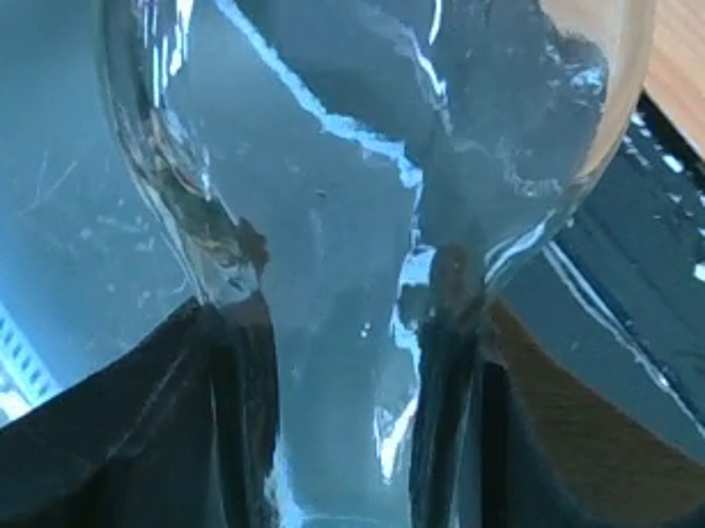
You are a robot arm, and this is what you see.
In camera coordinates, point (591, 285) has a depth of 0.385 metres.
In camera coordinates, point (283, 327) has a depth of 0.110 metres.
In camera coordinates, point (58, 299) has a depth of 0.645 metres.
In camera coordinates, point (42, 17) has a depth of 0.551 metres.
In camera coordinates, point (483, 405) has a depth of 0.093 metres.
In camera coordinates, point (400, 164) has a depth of 0.106 metres.
